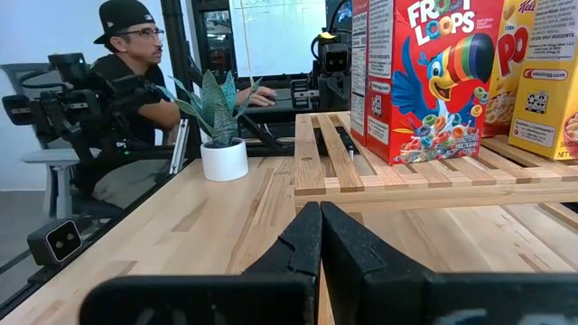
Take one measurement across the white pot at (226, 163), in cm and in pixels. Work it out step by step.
Real size ≈ 9.5 cm
Edge pixels: (203, 163), (246, 157)
Size in pixels = √((246 − 203)² + (163 − 157)²) = 43 px
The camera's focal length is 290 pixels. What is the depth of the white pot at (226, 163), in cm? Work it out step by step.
Depth = focal length × real size / size in pixels = 290 × 9.5 / 43 = 64.1 cm
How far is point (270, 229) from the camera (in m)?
0.447
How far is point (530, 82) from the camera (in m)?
0.207
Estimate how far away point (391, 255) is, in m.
0.065
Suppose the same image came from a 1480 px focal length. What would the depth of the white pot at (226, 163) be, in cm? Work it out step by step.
Depth = focal length × real size / size in pixels = 1480 × 9.5 / 43 = 327.0 cm
